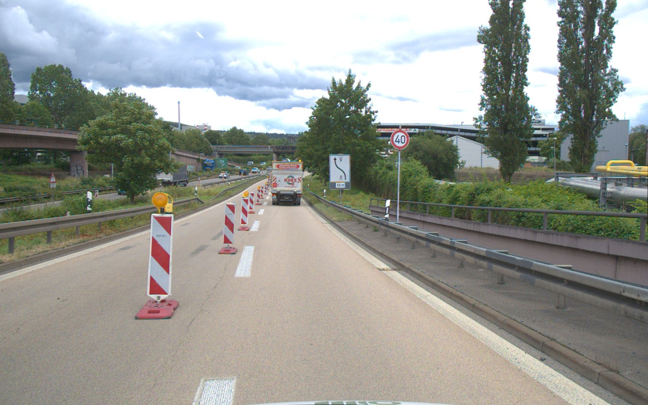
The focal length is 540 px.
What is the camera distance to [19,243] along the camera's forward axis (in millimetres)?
14681

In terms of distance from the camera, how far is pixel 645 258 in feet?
22.2

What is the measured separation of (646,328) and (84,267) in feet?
33.7

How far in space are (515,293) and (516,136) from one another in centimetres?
5770

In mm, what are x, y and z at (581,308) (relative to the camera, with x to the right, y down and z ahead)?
(3233, 1333, 6989)

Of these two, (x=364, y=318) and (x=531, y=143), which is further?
(x=531, y=143)

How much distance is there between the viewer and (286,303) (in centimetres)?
806

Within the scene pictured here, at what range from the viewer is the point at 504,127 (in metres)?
64.1

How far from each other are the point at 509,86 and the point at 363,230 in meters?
46.4

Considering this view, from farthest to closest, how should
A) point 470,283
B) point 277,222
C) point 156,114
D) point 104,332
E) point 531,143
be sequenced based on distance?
point 531,143 > point 156,114 > point 277,222 > point 470,283 > point 104,332

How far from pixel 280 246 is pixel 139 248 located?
13.5 feet

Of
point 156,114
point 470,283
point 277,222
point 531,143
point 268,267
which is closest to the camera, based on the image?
point 470,283

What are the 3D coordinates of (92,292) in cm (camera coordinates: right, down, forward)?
(-383, 143, 883)

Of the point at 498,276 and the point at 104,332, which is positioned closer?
the point at 104,332

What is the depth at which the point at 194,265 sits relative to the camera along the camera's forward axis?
39.3 ft

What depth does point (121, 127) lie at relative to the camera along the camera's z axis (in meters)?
39.4

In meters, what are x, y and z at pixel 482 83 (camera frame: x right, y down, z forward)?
(18.44, -13.23, 65.61)

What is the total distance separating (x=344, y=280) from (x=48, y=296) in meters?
5.01

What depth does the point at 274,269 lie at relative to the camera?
460 inches

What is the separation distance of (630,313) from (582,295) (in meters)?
0.78

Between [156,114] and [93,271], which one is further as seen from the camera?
[156,114]

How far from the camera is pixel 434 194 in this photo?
106 ft

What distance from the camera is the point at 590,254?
8189 millimetres
